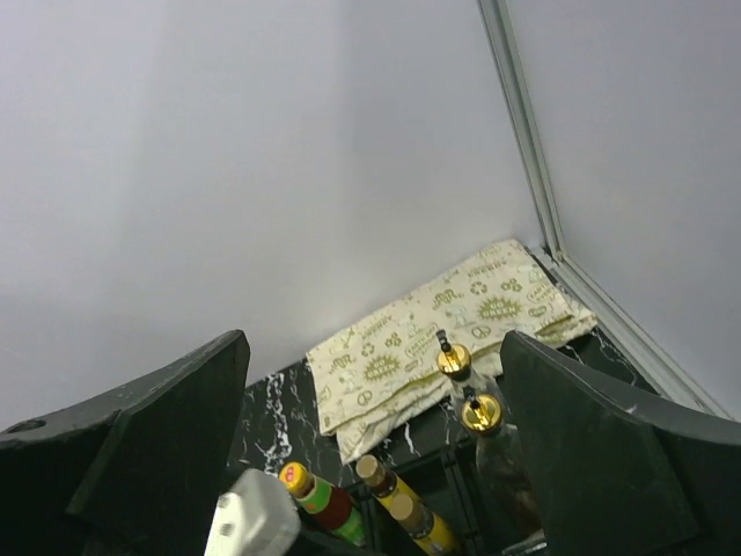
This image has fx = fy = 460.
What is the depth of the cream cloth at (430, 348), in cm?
81.2
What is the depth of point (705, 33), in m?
0.350
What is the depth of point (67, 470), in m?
0.065
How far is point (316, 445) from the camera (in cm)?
79.3
